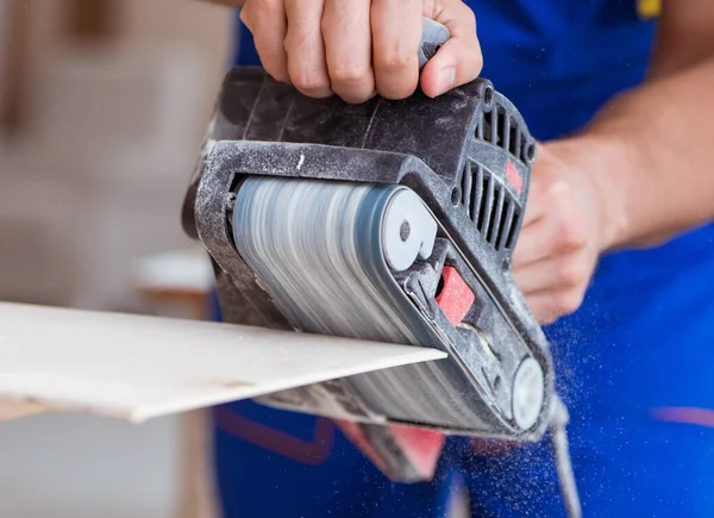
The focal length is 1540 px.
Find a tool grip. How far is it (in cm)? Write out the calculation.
Location: (431, 39)
Opposite edges: (420, 69), (438, 23)
Size in pixels = √((438 − 420)² + (69 − 23)²) = 49 px
True size ≈ 2.2 cm
Depth = focal length × true size / size in pixels = 1540 × 2.2 / 49 = 69.1 cm
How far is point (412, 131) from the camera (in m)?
0.696
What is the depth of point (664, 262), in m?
0.834
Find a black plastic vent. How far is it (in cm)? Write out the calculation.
Location: (489, 206)
Opposite edges: (467, 162), (511, 247)
Size in pixels = √((511 − 467)² + (247 − 162)²) = 96 px
True size ≈ 4.3 cm
Depth = focal length × true size / size in pixels = 1540 × 4.3 / 96 = 69.0 cm
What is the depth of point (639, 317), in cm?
80.0
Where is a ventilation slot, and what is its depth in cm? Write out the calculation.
Location: (484, 203)
Opposite edges: (482, 232), (488, 174)
Size in pixels = √((488 − 482)² + (232 − 174)²) = 58 px
True size ≈ 2.7 cm
Depth = focal length × true size / size in pixels = 1540 × 2.7 / 58 = 71.7 cm
